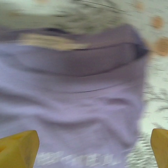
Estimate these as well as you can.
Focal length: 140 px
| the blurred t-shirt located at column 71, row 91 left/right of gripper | left |
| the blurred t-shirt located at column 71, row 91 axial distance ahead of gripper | 3.7 in |
